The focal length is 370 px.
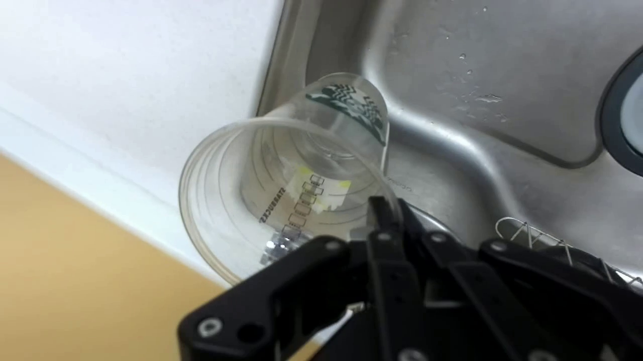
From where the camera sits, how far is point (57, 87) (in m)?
0.45

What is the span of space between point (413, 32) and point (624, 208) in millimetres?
356

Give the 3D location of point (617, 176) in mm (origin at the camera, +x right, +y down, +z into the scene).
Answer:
(370, -7, 464)

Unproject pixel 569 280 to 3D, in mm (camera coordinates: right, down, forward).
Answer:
(69, 28, 104)

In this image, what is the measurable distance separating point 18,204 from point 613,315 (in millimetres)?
597

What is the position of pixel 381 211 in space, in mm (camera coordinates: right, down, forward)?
(24, 12, 151)

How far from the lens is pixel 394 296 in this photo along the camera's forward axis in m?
0.09

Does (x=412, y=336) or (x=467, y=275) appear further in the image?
(x=467, y=275)

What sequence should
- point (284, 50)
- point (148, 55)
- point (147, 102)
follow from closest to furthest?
1. point (284, 50)
2. point (148, 55)
3. point (147, 102)

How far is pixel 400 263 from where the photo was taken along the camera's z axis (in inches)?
4.11

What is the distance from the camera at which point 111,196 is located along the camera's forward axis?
0.48 m

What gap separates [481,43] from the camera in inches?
17.22

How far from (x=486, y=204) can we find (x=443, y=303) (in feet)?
1.45

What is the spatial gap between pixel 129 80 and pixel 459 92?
39.2cm

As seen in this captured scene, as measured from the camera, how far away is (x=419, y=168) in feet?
1.70

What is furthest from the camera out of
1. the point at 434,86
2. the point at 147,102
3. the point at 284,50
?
the point at 434,86

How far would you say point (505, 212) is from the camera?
1.664 ft

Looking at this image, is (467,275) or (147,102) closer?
(467,275)

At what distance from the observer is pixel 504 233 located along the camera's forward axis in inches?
18.82

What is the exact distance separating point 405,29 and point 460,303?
428mm

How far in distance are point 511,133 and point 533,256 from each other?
0.41 metres

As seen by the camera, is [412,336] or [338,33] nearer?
[412,336]

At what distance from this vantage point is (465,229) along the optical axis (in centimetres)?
49.8
